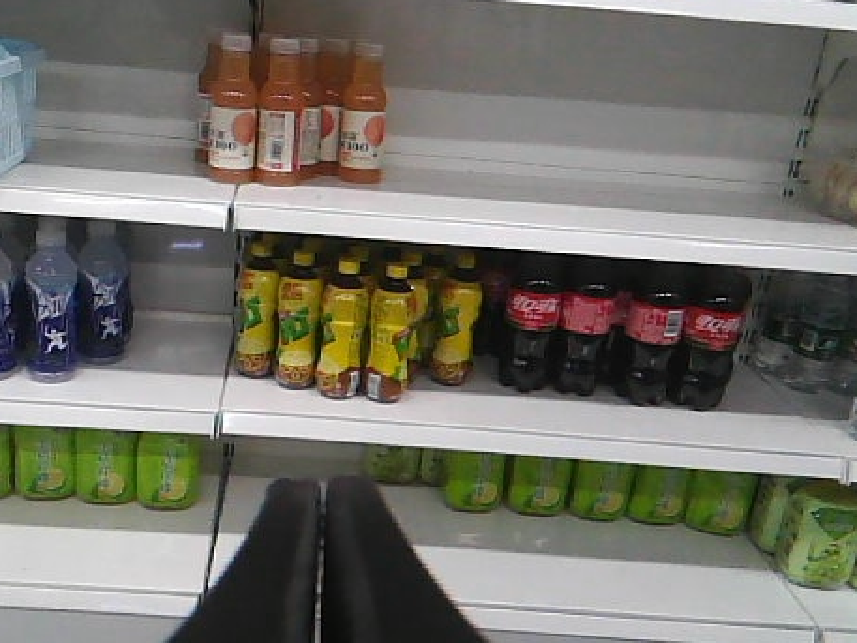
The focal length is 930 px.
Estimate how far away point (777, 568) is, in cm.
149.0
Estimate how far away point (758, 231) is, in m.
1.282
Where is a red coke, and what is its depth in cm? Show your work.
Location: (704, 362)
Edges: (683, 330), (735, 346)
Size in pixels = √((735 - 683)² + (346 - 330)²) = 54 px
True size ≈ 8.0 cm
Distance = focal length × true size / size in pixels = 930 × 8.0 / 54 = 137.8 cm
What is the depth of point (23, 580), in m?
1.320
